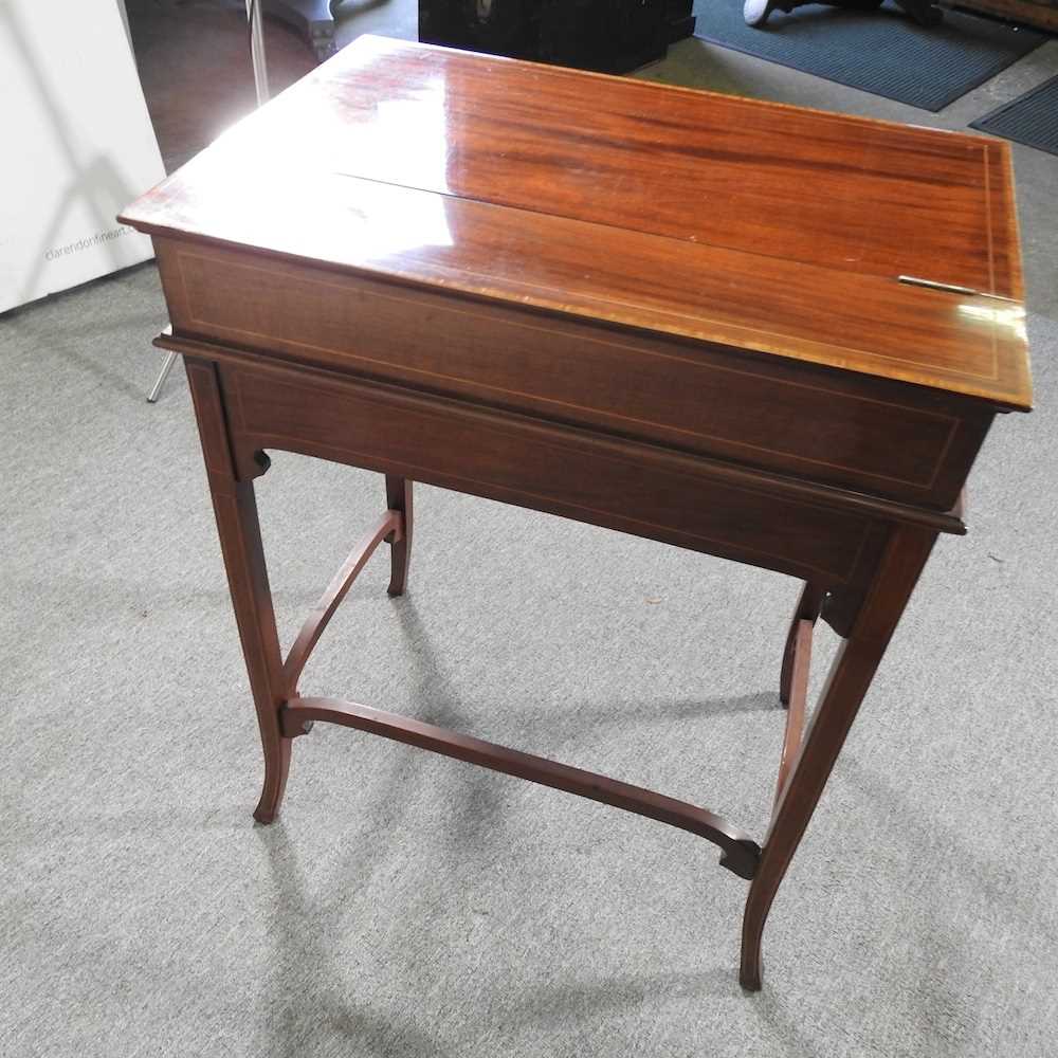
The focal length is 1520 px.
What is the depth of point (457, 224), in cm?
117.2
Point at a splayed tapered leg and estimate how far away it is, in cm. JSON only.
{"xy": [245, 580], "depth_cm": 141.1}
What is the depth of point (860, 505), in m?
1.109
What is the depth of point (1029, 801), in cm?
175.8
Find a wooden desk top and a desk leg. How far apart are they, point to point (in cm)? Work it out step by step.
Wooden desk top: at (628, 208), depth ≈ 121.6 cm
Desk leg: at (832, 729), depth ≈ 128.6 cm
Offset across the image ≈ 46.2 cm
Depth offset = 128.6 − 121.6 = 7.0 cm
Distance = √(offset across the image² + depth offset²) = √(46.2² + 7.0²) = 46.7 cm
